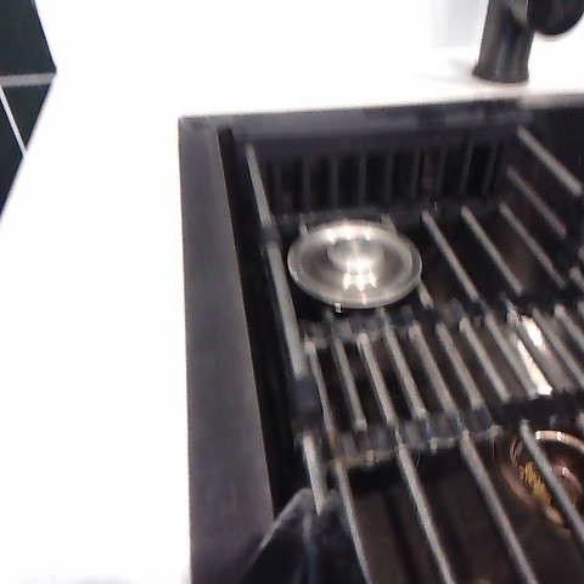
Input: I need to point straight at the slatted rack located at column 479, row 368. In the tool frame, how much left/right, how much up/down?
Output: right by 0.070m, down by 0.112m
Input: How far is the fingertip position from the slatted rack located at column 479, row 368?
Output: 0.233m
